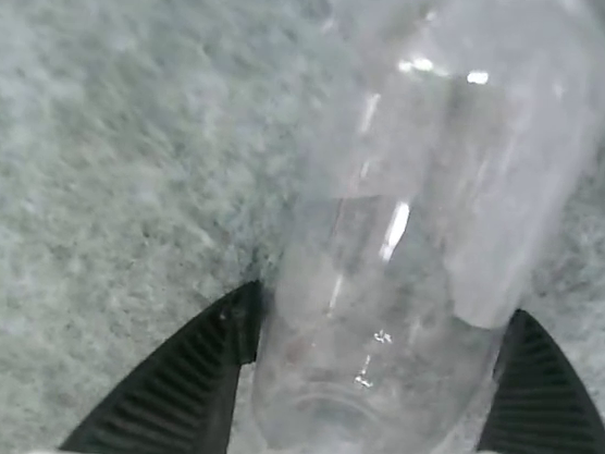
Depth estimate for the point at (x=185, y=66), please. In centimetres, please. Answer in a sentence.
The photo places the point at (x=185, y=66) at a depth of 10.2 cm.
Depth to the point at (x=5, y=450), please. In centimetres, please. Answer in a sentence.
The distance between the lens and the point at (x=5, y=450) is 14.0 cm.
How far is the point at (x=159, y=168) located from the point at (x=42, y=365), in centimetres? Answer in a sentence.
A straight line from the point at (x=159, y=168) to the point at (x=42, y=365) would be 6.4 cm long.
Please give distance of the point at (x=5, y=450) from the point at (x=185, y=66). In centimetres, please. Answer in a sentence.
The distance of the point at (x=5, y=450) from the point at (x=185, y=66) is about 12.0 cm.
